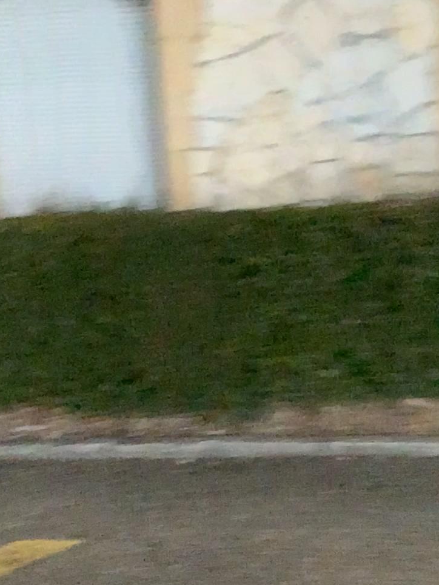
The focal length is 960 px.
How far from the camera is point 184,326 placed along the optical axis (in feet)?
10.9

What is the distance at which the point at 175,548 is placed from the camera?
2.74 metres

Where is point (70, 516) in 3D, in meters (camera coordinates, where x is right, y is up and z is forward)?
(-0.47, -0.70, 2.97)

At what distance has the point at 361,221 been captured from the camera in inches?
125

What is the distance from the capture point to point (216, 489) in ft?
10.1

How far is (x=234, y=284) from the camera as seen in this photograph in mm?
3274

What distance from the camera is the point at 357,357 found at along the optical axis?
328 cm

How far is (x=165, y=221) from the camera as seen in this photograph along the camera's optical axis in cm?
327

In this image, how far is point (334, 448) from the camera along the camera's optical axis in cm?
329

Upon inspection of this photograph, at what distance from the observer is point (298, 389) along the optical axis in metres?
3.35
